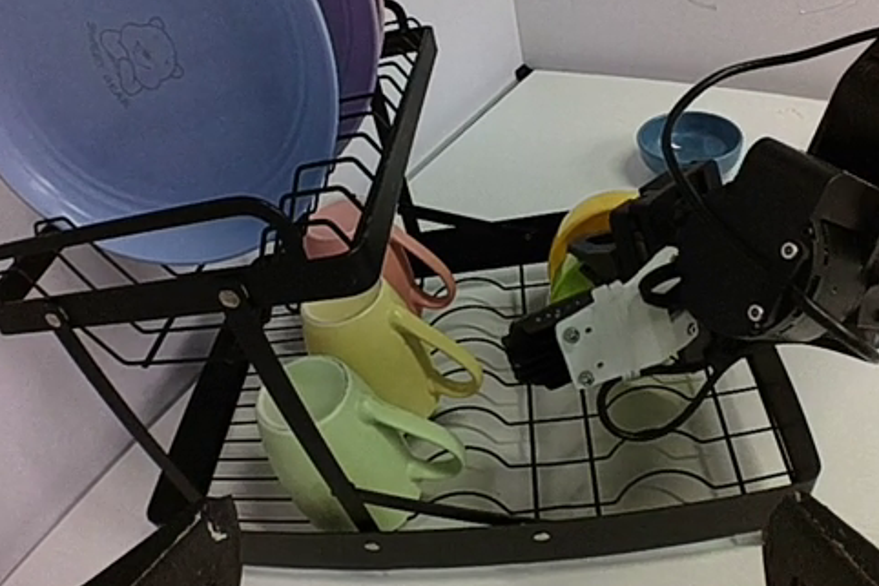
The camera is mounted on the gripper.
Determine the lateral and vertical displacement of the end effector required to align it with the blue plate at column 139, row 55 in the gripper frame. 16.0 cm left and 5.4 cm up to line up with the blue plate at column 139, row 55.
Compute the distance between the fingertips and the green mug at column 361, row 426. It measures 24.5 cm.
how much to nudge the hand left or right for the dish rack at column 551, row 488 Something like 3.1 cm right.
In this picture, how far from the camera is the dish rack? 37.6 cm, roughly.
remaining TCP advance to the blue plate at column 139, row 55? Approx. 18.2 cm.
